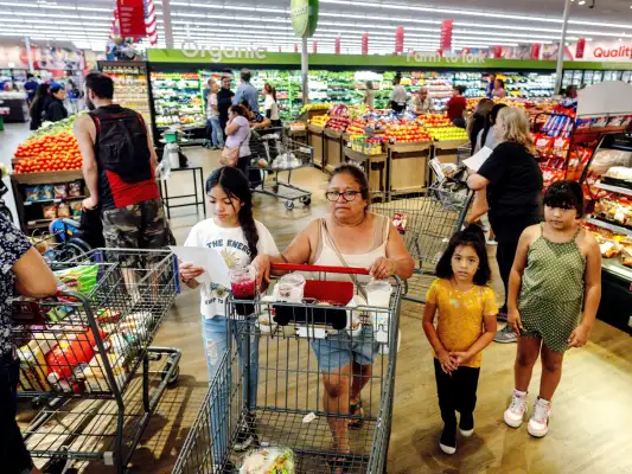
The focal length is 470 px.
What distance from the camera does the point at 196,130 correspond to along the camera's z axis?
13501 millimetres

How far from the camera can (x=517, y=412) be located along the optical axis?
2649mm

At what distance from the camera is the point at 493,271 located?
4.78 m

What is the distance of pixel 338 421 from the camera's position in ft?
6.06

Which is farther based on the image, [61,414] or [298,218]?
[298,218]

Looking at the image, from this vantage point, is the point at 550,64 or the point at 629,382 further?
the point at 550,64

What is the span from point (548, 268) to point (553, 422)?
3.14 feet

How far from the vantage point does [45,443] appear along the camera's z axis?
8.41ft

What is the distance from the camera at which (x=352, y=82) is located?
49.3ft

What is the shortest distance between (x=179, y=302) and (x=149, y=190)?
1.13 metres

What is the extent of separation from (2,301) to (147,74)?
762 centimetres

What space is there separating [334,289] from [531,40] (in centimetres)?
3341

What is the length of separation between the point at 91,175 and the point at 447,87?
47.5 feet

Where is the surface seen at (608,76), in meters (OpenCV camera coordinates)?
(11.53, -6.32, 18.32)

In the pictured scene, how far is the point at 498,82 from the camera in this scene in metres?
10.5

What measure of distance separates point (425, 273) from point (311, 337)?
2.48 m

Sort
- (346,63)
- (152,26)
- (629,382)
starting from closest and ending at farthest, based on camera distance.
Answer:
(629,382), (152,26), (346,63)

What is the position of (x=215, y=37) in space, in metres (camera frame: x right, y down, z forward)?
(-5.98, -11.87, 27.93)

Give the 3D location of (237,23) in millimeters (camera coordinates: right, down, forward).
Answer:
(-3473, -9507, 20869)

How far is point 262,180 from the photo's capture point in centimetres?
785

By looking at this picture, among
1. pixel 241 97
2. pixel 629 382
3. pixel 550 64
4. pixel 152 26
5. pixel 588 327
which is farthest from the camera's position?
pixel 550 64

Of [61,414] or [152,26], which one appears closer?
[61,414]

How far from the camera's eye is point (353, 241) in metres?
2.09
